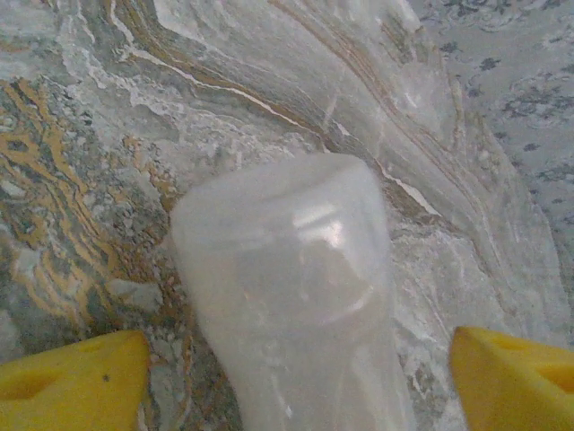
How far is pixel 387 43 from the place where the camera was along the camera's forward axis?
197 millimetres

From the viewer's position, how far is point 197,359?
115 mm

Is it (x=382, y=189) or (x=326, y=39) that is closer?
(x=326, y=39)

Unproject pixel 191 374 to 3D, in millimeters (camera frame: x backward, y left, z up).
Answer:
(-113, 32, -51)

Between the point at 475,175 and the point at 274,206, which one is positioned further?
the point at 475,175

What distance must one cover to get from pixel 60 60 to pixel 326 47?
0.11 metres

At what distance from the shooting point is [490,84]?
0.28m

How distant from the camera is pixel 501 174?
31.6 cm

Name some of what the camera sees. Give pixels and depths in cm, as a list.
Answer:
- marbled tabletop (81, 180): 9.4 cm
- cloudy white translucent plastic bottle (287, 269): 6.9 cm

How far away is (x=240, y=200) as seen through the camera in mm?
73

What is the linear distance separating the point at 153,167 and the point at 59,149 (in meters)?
0.03

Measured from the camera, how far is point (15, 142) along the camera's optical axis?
0.278 feet

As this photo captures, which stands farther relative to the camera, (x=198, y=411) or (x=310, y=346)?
(x=198, y=411)

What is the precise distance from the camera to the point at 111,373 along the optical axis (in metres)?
0.08

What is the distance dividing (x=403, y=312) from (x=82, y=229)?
0.17m

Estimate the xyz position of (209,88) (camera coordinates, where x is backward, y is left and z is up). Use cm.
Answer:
(-12.1, 2.8, 4.4)

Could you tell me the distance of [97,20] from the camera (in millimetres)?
98

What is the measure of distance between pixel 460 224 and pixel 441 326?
0.07 meters
